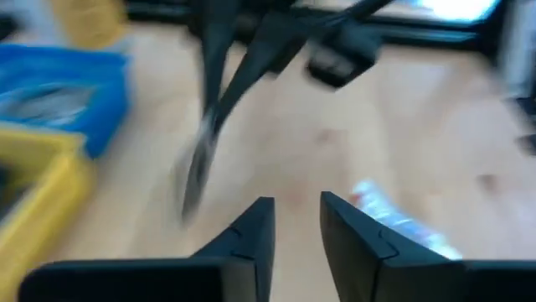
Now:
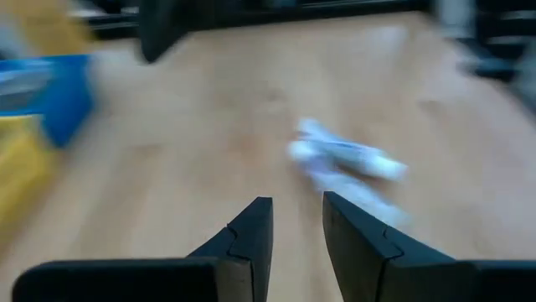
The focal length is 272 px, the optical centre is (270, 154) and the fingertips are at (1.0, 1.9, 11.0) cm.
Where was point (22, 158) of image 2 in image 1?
[64, 182]
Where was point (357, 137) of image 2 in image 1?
[411, 207]
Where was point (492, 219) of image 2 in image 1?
out of view
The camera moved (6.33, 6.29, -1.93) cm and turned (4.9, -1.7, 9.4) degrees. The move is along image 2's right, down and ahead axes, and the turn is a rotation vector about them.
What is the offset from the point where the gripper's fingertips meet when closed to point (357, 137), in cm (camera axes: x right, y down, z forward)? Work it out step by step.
Match in image 1: (411, 207)
Lens distortion: small
With the camera's turn undone = (411, 207) rotated by (-4.9, 1.7, -9.4) degrees = (433, 207)
Disparity in x = 433 - 357 = 76 px
Pixels from centre = 433 - 270 = 163 px
Depth = (focal length * move right - pixels from centre * move ahead) / disparity = (272 * 6.33 - 163 * (-1.93)) / 76 = (1721.76 - (-314.59)) / 76 = 2036.35 / 76 = 26.8 cm
Right of the camera = (x - centre x) * depth / focal length = (357 - 270) * 26.8 / 272 = 8.6 cm
Down from the camera = (y - centre y) * depth / focal length = (137 - 154) * 26.8 / 272 = -1.7 cm
Offset = (right, down, depth) - fingertips = (8.6, -1.7, 26.8) - (1.0, 1.9, 11.0) = (7.6, -3.6, 15.8) cm
Is that point where the fingertips would close? no
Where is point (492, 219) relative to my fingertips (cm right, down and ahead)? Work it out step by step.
Match in image 1: out of view, so can't triangulate
Estimated depth: about 18.8 cm
Right of the camera: about 15.6 cm
Down from the camera: about 4.5 cm
Offset = (right, down, depth) - fingertips = (15.6, 4.5, 18.8) - (1.0, 1.9, 11.0) = (14.6, 2.6, 7.8) cm
Is that point where the fingertips would close? no
